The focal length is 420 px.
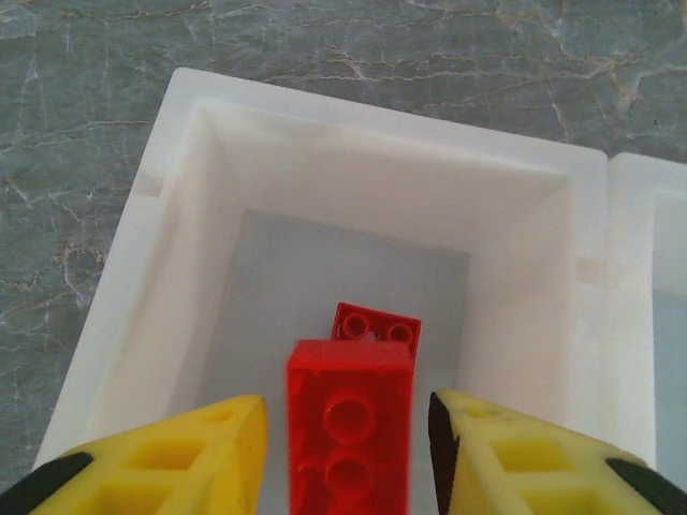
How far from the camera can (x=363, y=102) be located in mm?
203

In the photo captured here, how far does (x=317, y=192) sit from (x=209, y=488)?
108 mm

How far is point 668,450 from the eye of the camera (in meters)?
0.167

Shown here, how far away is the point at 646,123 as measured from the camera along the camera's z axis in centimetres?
20.9

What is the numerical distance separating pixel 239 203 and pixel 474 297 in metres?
0.101

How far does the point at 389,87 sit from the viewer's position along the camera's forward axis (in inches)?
8.12

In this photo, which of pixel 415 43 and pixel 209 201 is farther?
pixel 415 43

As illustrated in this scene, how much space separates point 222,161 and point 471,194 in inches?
3.09

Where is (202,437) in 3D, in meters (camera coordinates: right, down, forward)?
(-0.023, 0.030, 0.071)

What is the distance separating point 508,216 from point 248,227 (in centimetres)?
10.3

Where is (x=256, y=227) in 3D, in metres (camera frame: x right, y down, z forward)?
(-0.035, -0.013, 0.180)

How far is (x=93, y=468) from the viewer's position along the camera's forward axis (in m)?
0.062

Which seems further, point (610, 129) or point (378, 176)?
point (610, 129)

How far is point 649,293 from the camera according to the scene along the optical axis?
102mm

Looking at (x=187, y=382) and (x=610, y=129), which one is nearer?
(x=187, y=382)

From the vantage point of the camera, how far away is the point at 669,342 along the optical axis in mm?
177

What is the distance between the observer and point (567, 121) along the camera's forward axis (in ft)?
0.678

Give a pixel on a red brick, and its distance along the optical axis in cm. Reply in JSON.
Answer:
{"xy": [348, 456], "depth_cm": 8.9}
